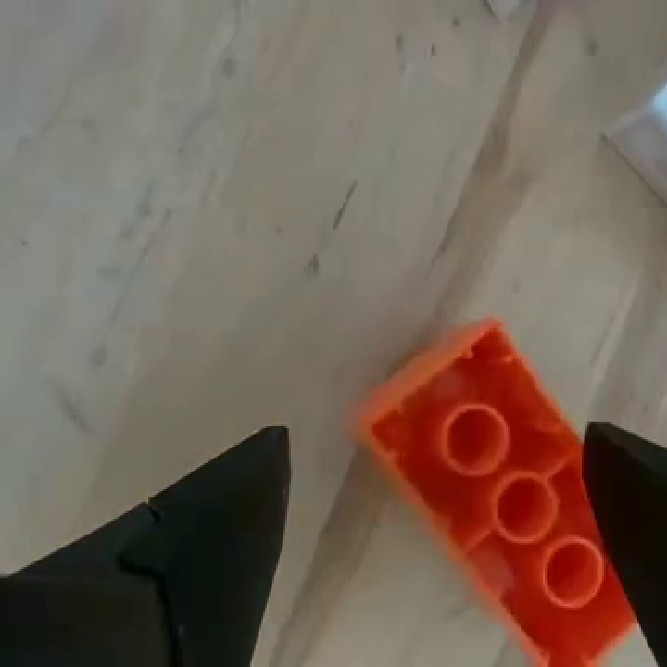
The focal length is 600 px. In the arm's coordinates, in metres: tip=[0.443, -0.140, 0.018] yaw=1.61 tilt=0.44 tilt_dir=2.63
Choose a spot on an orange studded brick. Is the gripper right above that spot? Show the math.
Orange studded brick: pixel (510, 504)
Where the gripper would land: (432, 444)
Gap right in the picture ≈ 0.014 m
Gap up in the picture ≈ -0.012 m
Picture right, in the arm's axes = (cos(yaw), sin(yaw)) = (cos(1.61), sin(1.61)) = (-0.039, 0.999)
Picture up, in the arm's axes = (-sin(yaw), cos(yaw)) = (-0.999, -0.039)
Move = gap right · picture right + gap up · picture up = 0.014 · (-0.039, 0.999) + (-0.012) · (-0.999, -0.039) = (0.011, 0.014) m
Goal = tip + move = (0.443, -0.140) + (0.011, 0.014) = (0.454, -0.126) m
Distance to move = √(0.011² + 0.014²) = 0.018 m
Lined up (within 0.02 m)? 0.018 < 0.02, so yes
